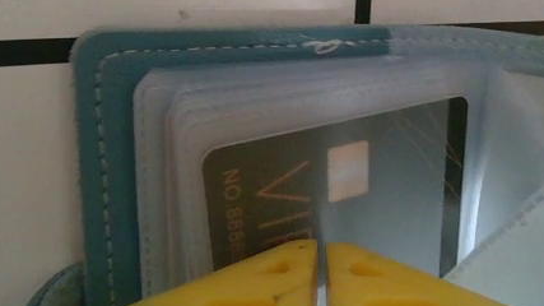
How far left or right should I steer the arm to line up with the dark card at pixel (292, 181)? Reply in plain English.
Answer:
It comes to 0.6 cm to the left.
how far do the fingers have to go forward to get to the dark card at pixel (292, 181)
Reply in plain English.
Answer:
That'd be 0.5 cm.
